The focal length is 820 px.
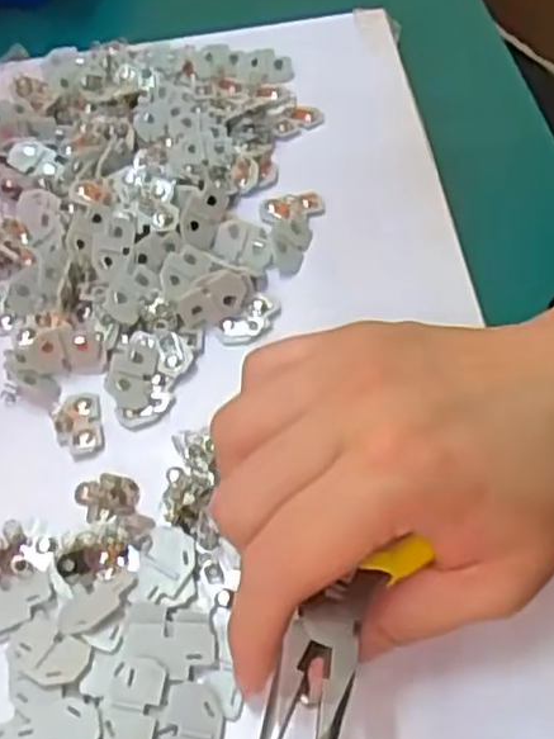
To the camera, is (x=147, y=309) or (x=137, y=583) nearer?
(x=137, y=583)

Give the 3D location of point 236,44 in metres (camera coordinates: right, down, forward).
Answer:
(-0.020, -0.159, 0.401)

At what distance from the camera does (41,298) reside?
1.061 feet

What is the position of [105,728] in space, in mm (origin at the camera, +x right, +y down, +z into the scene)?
(-48, 100, 227)

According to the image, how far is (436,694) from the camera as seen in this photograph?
0.233 m

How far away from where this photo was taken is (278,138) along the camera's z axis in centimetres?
37.1

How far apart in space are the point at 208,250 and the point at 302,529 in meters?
0.158

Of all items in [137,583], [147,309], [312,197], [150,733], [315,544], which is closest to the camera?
[315,544]

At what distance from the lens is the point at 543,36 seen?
1.049 metres

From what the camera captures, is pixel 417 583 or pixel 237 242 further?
pixel 237 242

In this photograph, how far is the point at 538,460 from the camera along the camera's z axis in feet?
0.673

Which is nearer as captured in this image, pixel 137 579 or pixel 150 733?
pixel 150 733

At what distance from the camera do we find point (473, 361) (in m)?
0.223

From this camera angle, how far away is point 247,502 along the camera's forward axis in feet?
0.701

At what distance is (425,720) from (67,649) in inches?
4.12

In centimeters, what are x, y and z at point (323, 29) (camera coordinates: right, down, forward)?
(2.3, -17.0, 41.0)

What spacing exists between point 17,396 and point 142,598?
3.76 inches

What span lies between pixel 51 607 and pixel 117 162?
0.192m

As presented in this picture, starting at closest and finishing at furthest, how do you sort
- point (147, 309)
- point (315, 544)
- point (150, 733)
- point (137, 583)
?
point (315, 544)
point (150, 733)
point (137, 583)
point (147, 309)

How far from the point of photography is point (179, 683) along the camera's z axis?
9.26 inches

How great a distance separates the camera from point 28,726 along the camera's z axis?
0.747ft

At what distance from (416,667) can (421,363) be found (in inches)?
3.50
